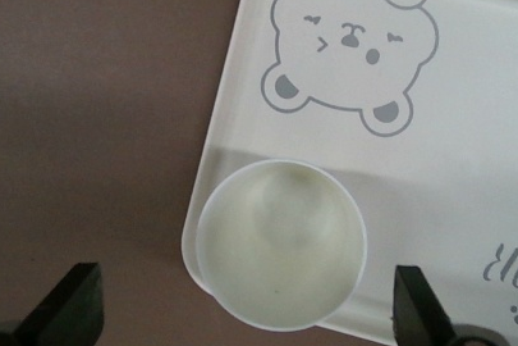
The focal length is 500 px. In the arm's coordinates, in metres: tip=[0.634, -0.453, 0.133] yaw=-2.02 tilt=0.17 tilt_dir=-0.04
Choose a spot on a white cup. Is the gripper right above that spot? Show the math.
White cup: at (282, 230)
Spot straight below the gripper: (278, 221)
Gap right in the image ≈ 0.003 m
Gap up in the image ≈ -0.005 m
Image right, in the arm's axes = (cos(yaw), sin(yaw)) = (cos(-2.02), sin(-2.02)) = (-0.434, -0.901)
Image up, in the arm's axes = (-sin(yaw), cos(yaw)) = (0.901, -0.434)
Move = gap right × image right + gap up × image up = 0.003 × (-0.434, -0.901) + (-0.005) × (0.901, -0.434) = (-0.006, -0.001) m
New position = tip + move = (0.634, -0.453) + (-0.006, -0.001) = (0.628, -0.454) m
Length of the move = √((-0.006)² + (-0.001)²) = 0.006 m
Lined up (within 0.02 m)? 0.006 < 0.02, so yes
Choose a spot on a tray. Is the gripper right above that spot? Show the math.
Tray: at (498, 123)
Spot straight below the gripper: (278, 221)
Gap right in the image ≈ 0.133 m
Gap up in the image ≈ 0.056 m
Image right, in the arm's axes = (cos(yaw), sin(yaw)) = (cos(-2.02), sin(-2.02)) = (-0.434, -0.901)
Image up, in the arm's axes = (-sin(yaw), cos(yaw)) = (0.901, -0.434)
Move = gap right × image right + gap up × image up = 0.133 × (-0.434, -0.901) + 0.056 × (0.901, -0.434) = (-0.007, -0.144) m
New position = tip + move = (0.634, -0.453) + (-0.007, -0.144) = (0.627, -0.597) m
Length of the move = √((-0.007)² + (-0.144)²) = 0.144 m
Lined up (within 0.02 m)? 0.144 ≥ 0.02, so no
